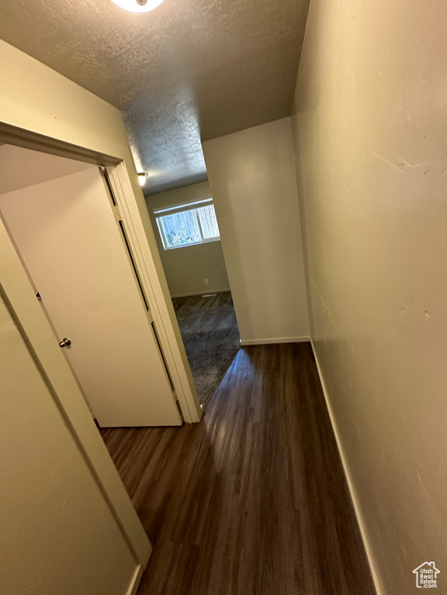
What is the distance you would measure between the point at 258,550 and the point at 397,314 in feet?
4.40

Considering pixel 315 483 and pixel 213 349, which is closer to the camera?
pixel 315 483

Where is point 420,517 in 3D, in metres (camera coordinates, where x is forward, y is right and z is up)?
(0.56, 0.48, -0.53)

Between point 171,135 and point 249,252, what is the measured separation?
52.2 inches

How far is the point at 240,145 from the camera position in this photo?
2.24 metres

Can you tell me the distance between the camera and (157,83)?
50.4 inches

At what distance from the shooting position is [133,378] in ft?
6.07

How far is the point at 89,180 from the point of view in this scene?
1413mm

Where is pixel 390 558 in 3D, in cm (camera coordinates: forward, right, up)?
(78, 57, -89)

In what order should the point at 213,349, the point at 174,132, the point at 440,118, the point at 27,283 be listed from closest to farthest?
the point at 440,118 → the point at 27,283 → the point at 174,132 → the point at 213,349

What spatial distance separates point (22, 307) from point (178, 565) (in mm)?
1417

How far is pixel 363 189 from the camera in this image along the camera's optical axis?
2.12 ft

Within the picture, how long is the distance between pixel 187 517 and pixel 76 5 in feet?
7.75

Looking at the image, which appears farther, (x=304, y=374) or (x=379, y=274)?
(x=304, y=374)

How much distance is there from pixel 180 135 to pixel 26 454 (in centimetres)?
241

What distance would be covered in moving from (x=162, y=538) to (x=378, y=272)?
5.57 feet

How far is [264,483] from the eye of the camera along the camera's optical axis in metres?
1.39

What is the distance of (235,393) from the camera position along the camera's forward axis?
2184mm

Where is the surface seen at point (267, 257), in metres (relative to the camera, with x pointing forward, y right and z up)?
(2.57, 0.49, 0.45)

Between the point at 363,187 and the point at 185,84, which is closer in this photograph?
the point at 363,187

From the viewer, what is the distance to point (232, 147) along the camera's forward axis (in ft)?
7.44

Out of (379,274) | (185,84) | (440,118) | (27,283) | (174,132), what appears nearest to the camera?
(440,118)

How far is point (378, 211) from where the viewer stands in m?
0.58
